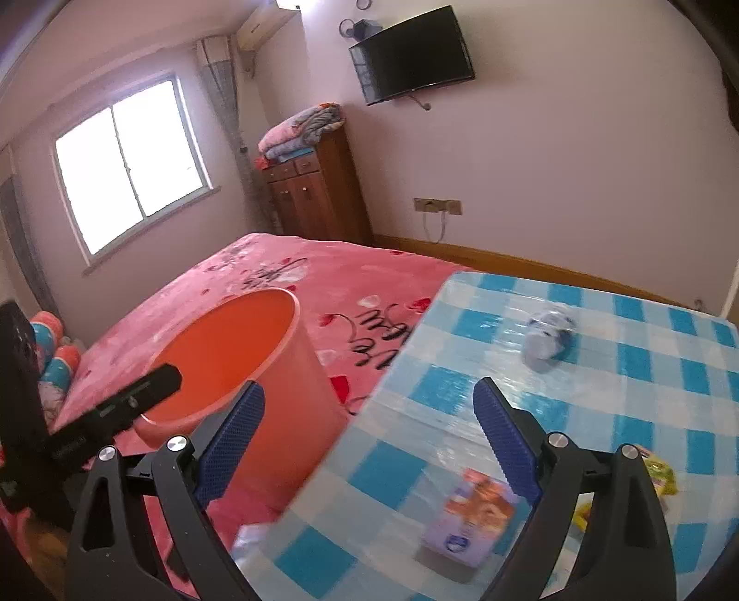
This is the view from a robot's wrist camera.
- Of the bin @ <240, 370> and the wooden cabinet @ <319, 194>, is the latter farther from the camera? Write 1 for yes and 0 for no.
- 1
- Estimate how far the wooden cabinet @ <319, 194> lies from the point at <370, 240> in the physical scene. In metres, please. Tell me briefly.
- Looks like 0.55 meters.
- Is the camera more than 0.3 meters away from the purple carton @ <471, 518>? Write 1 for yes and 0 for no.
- 0
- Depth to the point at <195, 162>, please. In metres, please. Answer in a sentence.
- The depth is 2.01 meters.
